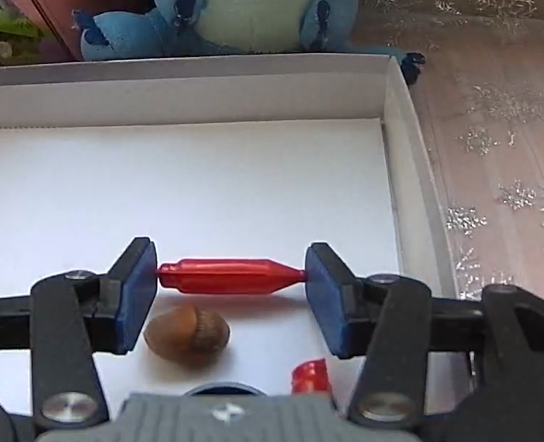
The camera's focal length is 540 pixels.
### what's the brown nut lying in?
A shallow white box

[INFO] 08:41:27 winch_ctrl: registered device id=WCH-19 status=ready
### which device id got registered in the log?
WCH-19

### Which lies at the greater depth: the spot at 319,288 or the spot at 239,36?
spot at 239,36

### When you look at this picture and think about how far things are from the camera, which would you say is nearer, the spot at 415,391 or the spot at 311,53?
spot at 415,391

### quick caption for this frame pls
A gripper holds a shiny red tapered object between its two jaws above a white box with a brown nut in it.

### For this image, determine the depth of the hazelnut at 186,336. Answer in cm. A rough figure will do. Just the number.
16

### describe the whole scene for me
Two dark gripper fingers with blue pads hold a red tapered object lengthwise over a shallow white box. A brown nut sits in the box, with another red item partly visible near the bottom edge. Behind the box is a blue plush-looking toy, and to the right is a pinkish cloth with a silvery pattern.

